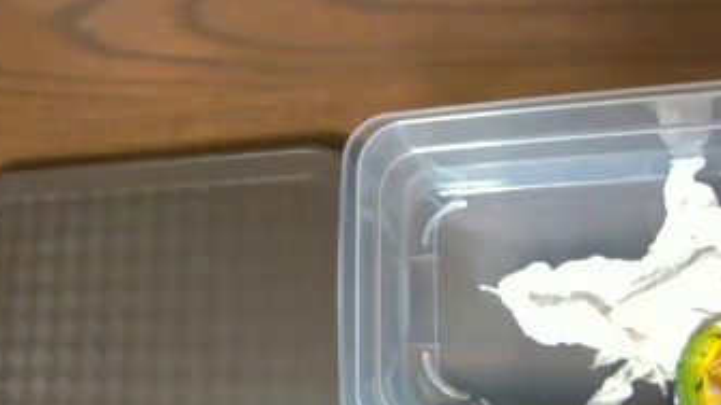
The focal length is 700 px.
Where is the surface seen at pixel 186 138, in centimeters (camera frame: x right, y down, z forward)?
(-10.7, -3.8, 42.3)

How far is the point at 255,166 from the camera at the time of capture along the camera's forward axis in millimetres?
402

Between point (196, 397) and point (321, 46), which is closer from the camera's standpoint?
point (196, 397)

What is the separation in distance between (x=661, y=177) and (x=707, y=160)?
20 mm

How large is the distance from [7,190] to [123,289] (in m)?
0.11

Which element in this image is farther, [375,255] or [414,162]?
[414,162]

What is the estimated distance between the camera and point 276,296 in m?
0.39

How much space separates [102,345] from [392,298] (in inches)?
7.61

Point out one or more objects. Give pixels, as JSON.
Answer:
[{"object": "clear tub", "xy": [375, 309]}]

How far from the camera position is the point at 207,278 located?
0.40 m

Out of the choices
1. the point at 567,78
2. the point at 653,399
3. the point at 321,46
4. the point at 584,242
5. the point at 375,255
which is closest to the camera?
the point at 375,255

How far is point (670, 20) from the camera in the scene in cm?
37.2

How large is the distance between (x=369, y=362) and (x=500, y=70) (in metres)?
0.19

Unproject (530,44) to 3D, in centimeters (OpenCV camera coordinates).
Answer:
(8.9, -8.3, 38.6)

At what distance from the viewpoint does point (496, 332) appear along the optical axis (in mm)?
352

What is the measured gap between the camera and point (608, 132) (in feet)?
1.04

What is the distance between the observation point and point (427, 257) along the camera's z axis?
36.5 centimetres

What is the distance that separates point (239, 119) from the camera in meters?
0.42
